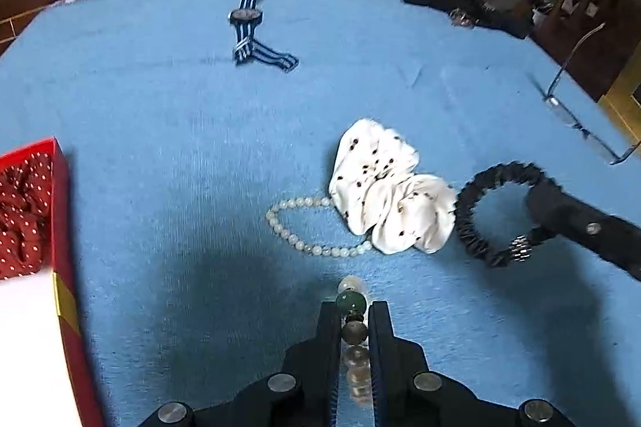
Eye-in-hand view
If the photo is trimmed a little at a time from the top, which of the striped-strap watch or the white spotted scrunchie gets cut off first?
The striped-strap watch.

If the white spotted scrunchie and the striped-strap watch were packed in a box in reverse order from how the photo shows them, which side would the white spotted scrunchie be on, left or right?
Left.

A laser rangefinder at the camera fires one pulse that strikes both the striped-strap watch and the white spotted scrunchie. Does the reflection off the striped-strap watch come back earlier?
No.

